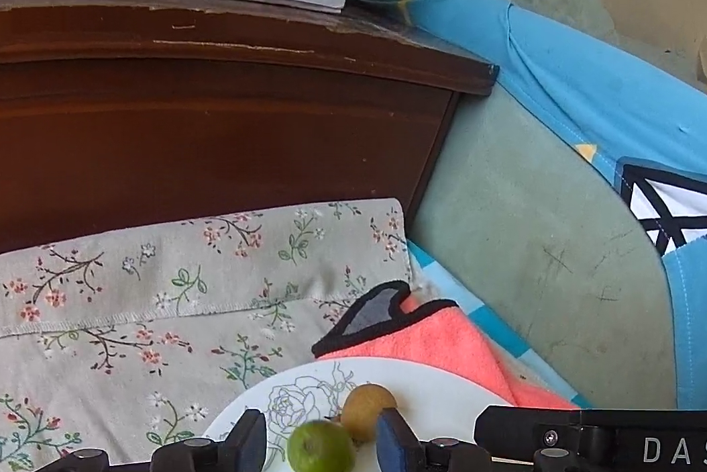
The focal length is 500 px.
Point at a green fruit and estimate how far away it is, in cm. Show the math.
Position in the image: (322, 452)
Endpoints: (291, 466), (351, 439)
Size in the image = √((351 - 291)² + (466 - 439)²) = 66 px
Actual size ≈ 2.9 cm
Depth = focal length × actual size / size in the image = 500 × 2.9 / 66 = 22.0 cm
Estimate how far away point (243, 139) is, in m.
0.309
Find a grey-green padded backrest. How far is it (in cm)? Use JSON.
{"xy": [538, 265], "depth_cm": 37.4}
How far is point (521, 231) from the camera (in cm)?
38.3
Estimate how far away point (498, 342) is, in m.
0.379
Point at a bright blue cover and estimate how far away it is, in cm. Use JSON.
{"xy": [651, 119], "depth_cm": 27.3}
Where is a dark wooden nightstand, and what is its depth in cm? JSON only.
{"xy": [148, 132], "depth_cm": 27.1}
